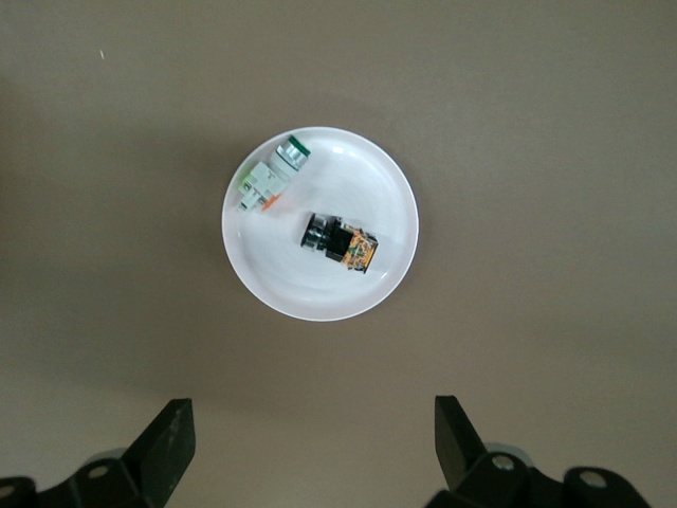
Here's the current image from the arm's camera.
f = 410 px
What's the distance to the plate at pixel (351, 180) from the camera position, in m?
The plate at pixel (351, 180) sits about 0.38 meters away.
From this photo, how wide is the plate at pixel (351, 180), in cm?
roughly 18 centimeters
